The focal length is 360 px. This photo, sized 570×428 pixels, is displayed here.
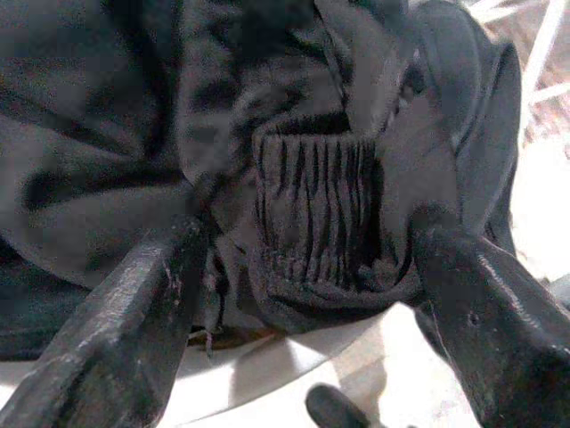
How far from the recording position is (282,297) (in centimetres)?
10.3

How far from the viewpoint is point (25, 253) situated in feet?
0.341

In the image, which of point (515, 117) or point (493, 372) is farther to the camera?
point (515, 117)

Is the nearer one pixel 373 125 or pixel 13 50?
pixel 13 50

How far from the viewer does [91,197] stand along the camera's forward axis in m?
0.106

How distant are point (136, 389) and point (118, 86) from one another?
0.081 metres

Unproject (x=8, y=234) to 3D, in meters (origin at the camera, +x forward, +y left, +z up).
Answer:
(0.102, 0.079, -0.005)

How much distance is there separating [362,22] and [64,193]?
4.41 inches

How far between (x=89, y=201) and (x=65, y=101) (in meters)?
0.029

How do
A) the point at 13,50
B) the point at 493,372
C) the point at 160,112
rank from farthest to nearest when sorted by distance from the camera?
the point at 160,112 → the point at 13,50 → the point at 493,372

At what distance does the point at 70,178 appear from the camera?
0.103 metres

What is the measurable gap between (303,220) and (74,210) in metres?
0.067

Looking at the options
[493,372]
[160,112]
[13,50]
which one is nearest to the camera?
[493,372]

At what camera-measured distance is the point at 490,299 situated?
6.7cm

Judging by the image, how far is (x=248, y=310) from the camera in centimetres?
12.5

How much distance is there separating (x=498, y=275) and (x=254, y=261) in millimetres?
63

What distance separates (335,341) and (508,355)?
75 millimetres

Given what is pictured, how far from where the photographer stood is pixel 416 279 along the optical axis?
0.097 metres

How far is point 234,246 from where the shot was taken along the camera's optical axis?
0.389 ft

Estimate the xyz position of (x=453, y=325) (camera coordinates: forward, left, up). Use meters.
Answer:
(0.078, -0.036, -0.024)

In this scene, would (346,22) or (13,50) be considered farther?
(346,22)

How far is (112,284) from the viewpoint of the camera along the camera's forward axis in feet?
0.217

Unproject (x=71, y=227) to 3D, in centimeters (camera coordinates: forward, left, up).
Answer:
(10.6, 6.4, -0.3)
